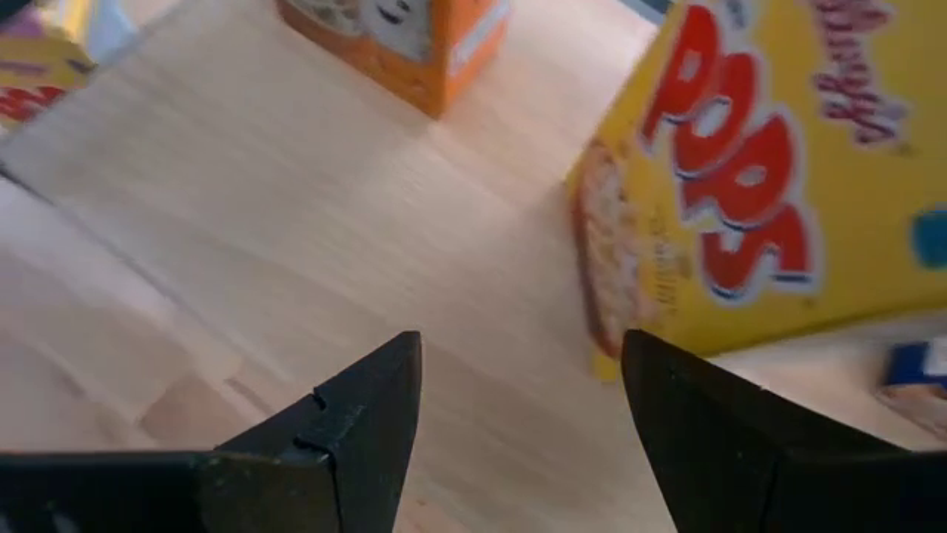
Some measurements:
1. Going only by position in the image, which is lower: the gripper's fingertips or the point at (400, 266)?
In the image, the gripper's fingertips appear lower than the point at (400, 266).
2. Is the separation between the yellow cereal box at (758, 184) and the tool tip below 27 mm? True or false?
false
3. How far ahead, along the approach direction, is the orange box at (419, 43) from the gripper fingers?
The orange box at (419, 43) is 58 mm ahead.
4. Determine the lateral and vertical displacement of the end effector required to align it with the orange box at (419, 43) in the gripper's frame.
Shift 29 mm to the left and 68 mm up.
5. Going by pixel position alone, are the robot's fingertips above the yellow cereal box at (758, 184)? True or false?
False.
